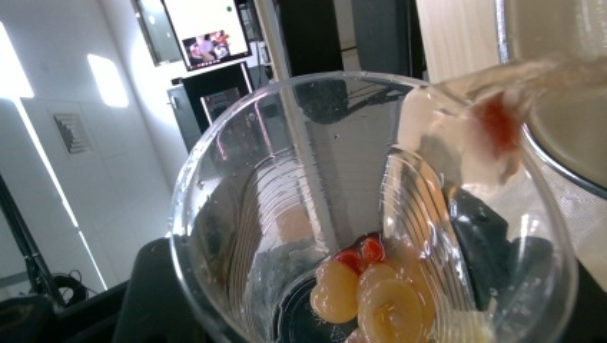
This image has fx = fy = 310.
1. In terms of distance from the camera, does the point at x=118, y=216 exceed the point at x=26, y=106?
yes
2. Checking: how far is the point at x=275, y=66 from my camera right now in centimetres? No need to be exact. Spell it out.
one hundred thirty-nine centimetres
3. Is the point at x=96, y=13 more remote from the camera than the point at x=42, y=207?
yes
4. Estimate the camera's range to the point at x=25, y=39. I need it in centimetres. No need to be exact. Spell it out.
three hundred fifteen centimetres
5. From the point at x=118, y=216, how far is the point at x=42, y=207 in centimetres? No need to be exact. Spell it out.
eighty-nine centimetres
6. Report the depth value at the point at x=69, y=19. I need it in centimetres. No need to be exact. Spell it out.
three hundred fifty-five centimetres
